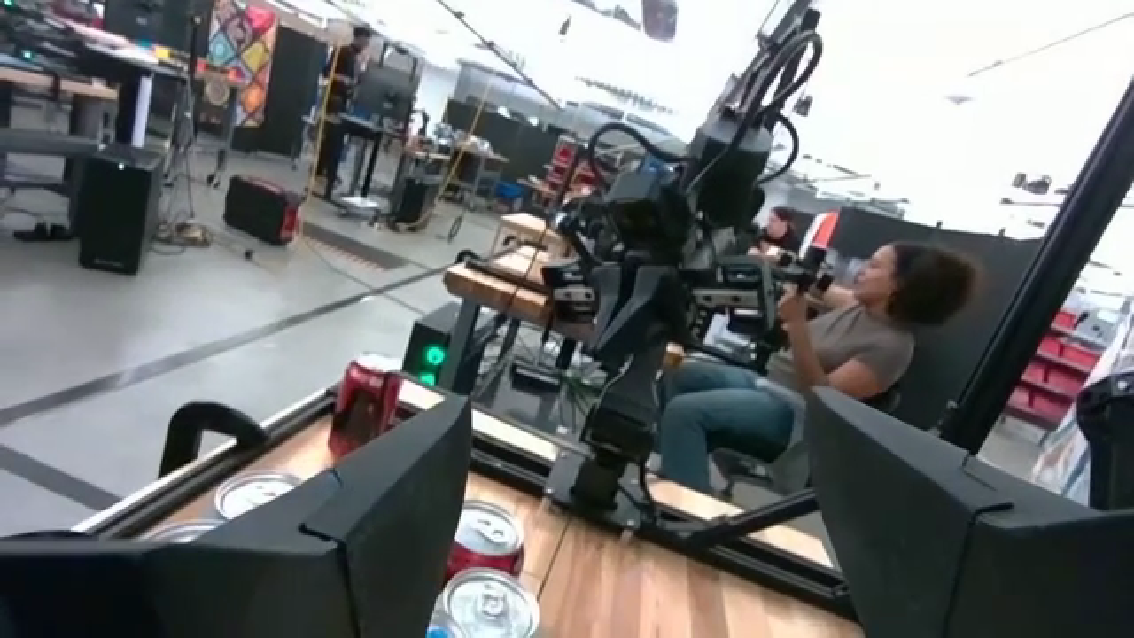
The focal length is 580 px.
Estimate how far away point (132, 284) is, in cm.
296.2
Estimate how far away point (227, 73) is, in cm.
487.1
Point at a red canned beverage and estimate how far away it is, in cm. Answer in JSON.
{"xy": [489, 532], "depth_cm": 37.3}
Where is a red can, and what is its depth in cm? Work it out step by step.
Position in the image: (367, 390)
Edge pixels: (337, 402), (394, 415)
Size in the image = sqrt((394 - 337)^2 + (415 - 402)^2) = 58 px
Real size: about 6.5 cm
Distance from the camera = focal length * real size / size in the image = 580 * 6.5 / 58 = 65.0 cm
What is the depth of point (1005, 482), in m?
0.07
